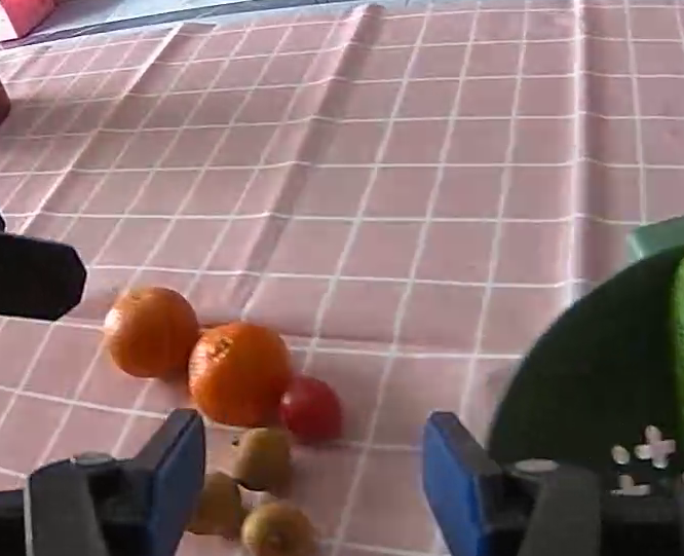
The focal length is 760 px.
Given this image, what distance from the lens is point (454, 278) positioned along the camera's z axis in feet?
1.244

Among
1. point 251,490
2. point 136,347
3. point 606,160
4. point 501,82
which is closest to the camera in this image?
point 251,490

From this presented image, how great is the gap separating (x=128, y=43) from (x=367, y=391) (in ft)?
1.558

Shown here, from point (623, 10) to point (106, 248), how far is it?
40.8 centimetres

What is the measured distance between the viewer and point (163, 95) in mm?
583

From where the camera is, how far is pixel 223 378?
12.84 inches

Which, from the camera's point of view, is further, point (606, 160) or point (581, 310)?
point (606, 160)

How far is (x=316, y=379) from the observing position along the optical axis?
1.079ft

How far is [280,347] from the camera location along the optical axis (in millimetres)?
342

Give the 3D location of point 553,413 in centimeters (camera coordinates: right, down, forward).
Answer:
(7.0, 4.5, 24.7)

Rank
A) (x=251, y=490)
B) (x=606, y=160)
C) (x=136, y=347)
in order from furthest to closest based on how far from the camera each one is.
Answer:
(x=606, y=160), (x=136, y=347), (x=251, y=490)

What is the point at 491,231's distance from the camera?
1.305 ft

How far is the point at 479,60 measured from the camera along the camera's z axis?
520 millimetres

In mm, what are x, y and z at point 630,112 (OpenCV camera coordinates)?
(178, -100, 444)

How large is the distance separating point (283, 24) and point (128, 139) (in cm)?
17.4

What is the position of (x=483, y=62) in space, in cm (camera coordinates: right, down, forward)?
(9.9, -14.9, 51.6)

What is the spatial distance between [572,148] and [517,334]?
5.57 inches

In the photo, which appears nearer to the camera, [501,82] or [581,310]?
[581,310]

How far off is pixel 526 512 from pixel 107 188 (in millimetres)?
458

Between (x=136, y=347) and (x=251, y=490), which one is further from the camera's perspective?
(x=136, y=347)

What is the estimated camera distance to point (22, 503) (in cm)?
9.1

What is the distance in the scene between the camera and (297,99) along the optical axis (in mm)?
531

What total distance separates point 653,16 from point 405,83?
0.196 meters
